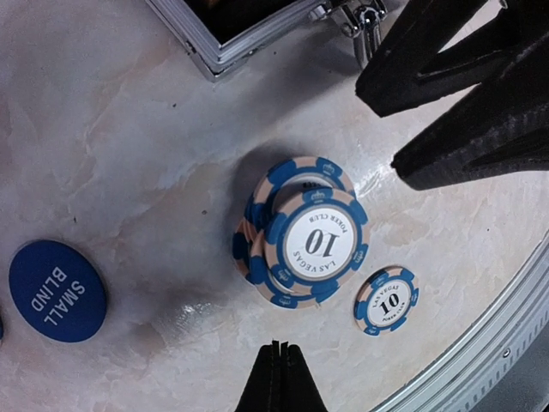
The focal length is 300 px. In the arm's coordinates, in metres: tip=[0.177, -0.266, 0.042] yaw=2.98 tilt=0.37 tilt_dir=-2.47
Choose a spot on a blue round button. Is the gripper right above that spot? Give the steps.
Blue round button: pixel (57, 291)
Where the gripper would land: (257, 307)
Error right in the picture ≈ -0.088 m
Error up in the picture ≈ 0.015 m
Picture right, in the arm's axes = (cos(yaw), sin(yaw)) = (cos(2.98), sin(2.98)) = (-0.987, 0.161)
Picture up, in the arm's axes = (-sin(yaw), cos(yaw)) = (-0.161, -0.987)
Move = error right · picture right + error up · picture up = -0.088 · (-0.987, 0.161) + 0.015 · (-0.161, -0.987) = (0.084, -0.029) m
Goal = tip + move = (0.177, -0.266) + (0.084, -0.029) = (0.261, -0.295) m
Distance to move = √(0.084² + (-0.029)²) = 0.089 m
Lined up (within 0.02 m)? 0.089 ≥ 0.02, so no
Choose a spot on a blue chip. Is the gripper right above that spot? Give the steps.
Blue chip: pixel (386, 299)
Where the gripper would land: (257, 307)
Error right in the picture ≈ 0.066 m
Error up in the picture ≈ -0.007 m (measured in the arm's xy plane; from this camera angle, the point appears above the landing spot)
Picture right, in the arm's axes = (cos(yaw), sin(yaw)) = (cos(2.98), sin(2.98)) = (-0.987, 0.161)
Picture up, in the arm's axes = (-sin(yaw), cos(yaw)) = (-0.161, -0.987)
Move = error right · picture right + error up · picture up = 0.066 · (-0.987, 0.161) + (-0.007) · (-0.161, -0.987) = (-0.064, 0.018) m
Goal = tip + move = (0.177, -0.266) + (-0.064, 0.018) = (0.113, -0.248) m
Distance to move = √((-0.064)² + 0.018²) = 0.066 m
Lined up (within 0.02 m)? 0.066 ≥ 0.02, so no
